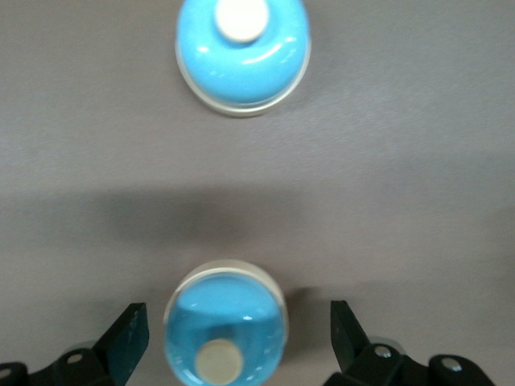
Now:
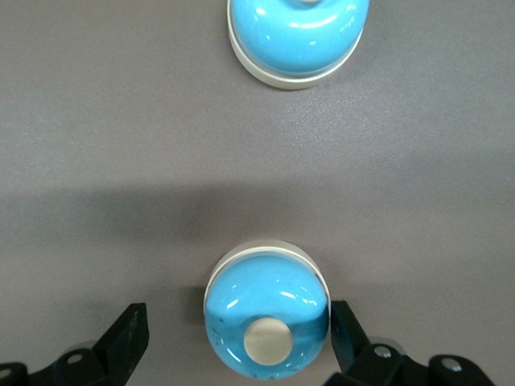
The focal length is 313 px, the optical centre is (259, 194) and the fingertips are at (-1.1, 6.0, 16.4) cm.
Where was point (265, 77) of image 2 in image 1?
[216, 108]
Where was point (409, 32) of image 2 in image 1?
[355, 62]
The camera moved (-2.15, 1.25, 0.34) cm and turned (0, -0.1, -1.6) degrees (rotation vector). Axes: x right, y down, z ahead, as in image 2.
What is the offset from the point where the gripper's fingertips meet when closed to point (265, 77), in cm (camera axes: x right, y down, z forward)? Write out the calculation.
Same point in image 1: (216, 108)
Lens distortion: small
Without the rotation = (216, 108) rotated by (0, 0.1, 1.6) degrees = (219, 107)
Parallax in x = 219 − 265 = -46 px
Pixels from centre = 219 − 259 = -40 px
Depth = (focal length × move right − pixels from centre × move ahead) / parallax = (313 × (-2.15) − (-40) × 0.34) / (-46) = (-672.95 − (-13.6)) / (-46) = -659.35 / (-46) = 14.3 cm
Right of the camera = (x − centre x) × depth / focal length = (265 − 259) × 14.3 / 313 = 0.3 cm
Down from the camera = (y − centre y) × depth / focal length = (77 − 194) × 14.3 / 313 = -5.3 cm
Offset = (right, down, depth) − fingertips = (0.3, -5.3, 14.3) − (-1.1, 6.0, 16.4) = (1.4, -11.3, -2.1) cm
Would closing now pinch that exact spot? no
